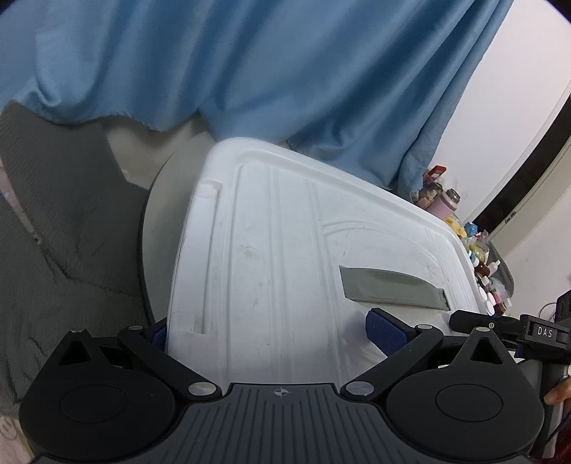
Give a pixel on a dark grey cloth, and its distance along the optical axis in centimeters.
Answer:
[54, 214], 52.6 centimeters

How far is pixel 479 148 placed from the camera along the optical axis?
3.316 feet

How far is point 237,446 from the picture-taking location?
4.2 cm

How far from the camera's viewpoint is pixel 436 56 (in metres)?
0.576

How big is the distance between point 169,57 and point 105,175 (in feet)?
1.474

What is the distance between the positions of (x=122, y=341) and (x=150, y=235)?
38.4 cm

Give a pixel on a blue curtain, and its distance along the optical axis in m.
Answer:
(250, 71), 0.630 m

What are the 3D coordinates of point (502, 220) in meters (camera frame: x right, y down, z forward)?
(2.196, -0.266, 1.992)

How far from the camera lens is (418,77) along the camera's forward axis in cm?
65.6

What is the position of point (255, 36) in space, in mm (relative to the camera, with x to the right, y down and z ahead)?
(-71, -565, 556)

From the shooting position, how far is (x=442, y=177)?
3.780 feet

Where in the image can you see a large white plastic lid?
[286, 250]

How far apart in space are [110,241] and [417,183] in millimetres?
1089

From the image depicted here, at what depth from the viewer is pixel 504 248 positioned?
1863 millimetres

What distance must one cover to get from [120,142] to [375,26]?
3.087ft

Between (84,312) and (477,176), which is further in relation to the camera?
(477,176)

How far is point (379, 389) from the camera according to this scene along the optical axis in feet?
0.197

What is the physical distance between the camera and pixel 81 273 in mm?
584

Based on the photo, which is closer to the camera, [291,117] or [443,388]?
[443,388]

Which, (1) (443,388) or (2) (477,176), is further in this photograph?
(2) (477,176)
